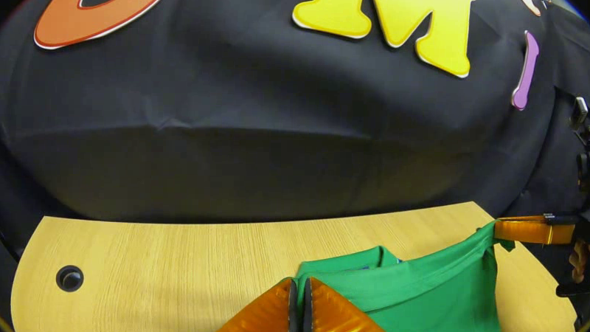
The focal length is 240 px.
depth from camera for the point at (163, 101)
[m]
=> 0.223 m
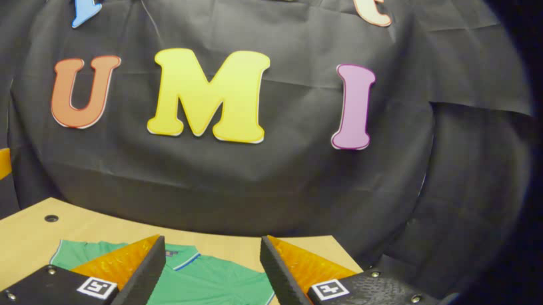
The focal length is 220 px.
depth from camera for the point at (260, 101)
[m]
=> 0.611 m
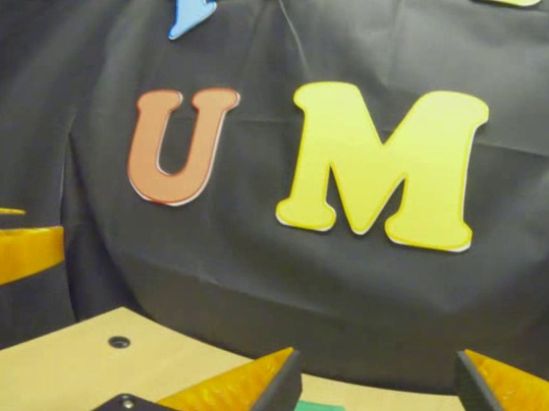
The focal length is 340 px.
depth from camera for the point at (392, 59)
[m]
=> 0.533 m
